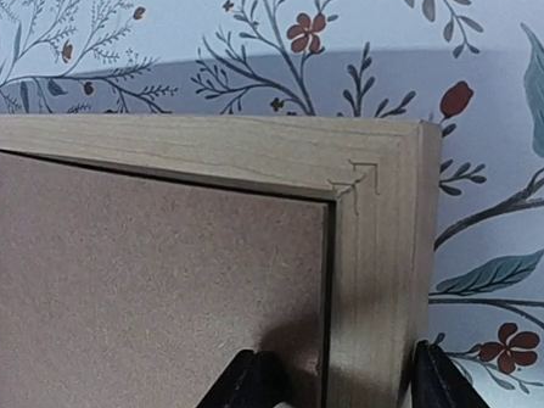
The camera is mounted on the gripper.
Q: How far is the fingertip position from the brown backing board near 113,290? Round it.
A: 3 inches
